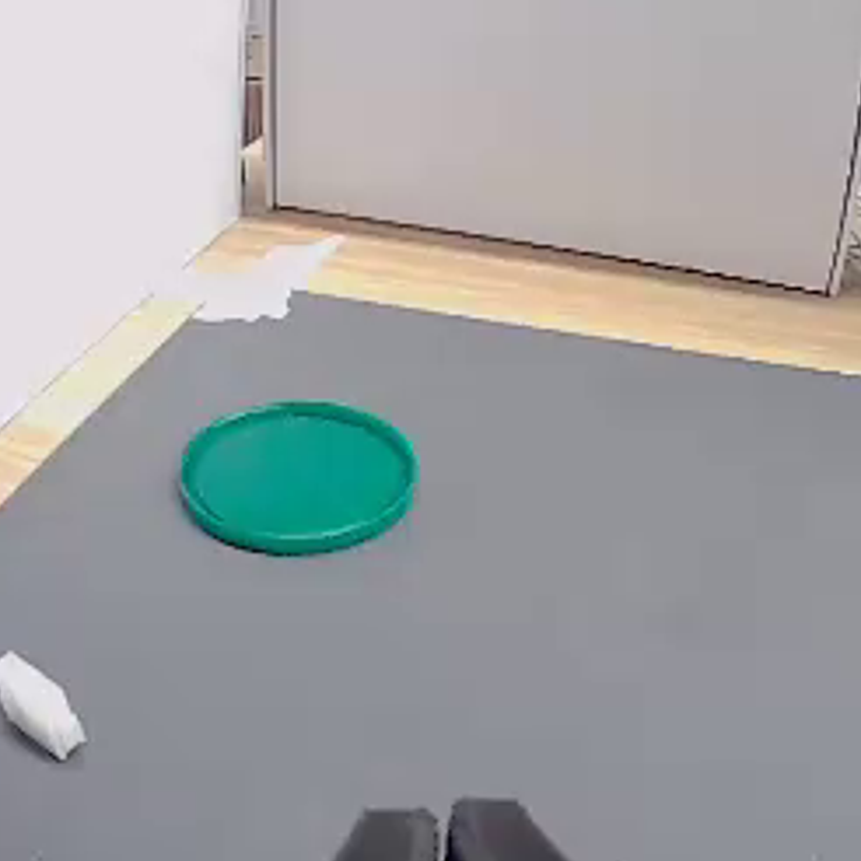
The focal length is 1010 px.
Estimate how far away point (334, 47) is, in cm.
54.3
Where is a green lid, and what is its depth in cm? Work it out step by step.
Location: (299, 474)
Edges: (180, 477), (414, 477)
Size in the image = 414 - 180 = 234 px
Actual size ~ 8.6 cm
Depth = focal length * actual size / size in the image = 1010 * 8.6 / 234 = 37.1 cm
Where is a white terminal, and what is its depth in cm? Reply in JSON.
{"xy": [40, 705], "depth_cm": 22.2}
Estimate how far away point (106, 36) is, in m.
0.404
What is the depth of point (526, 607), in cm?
29.9
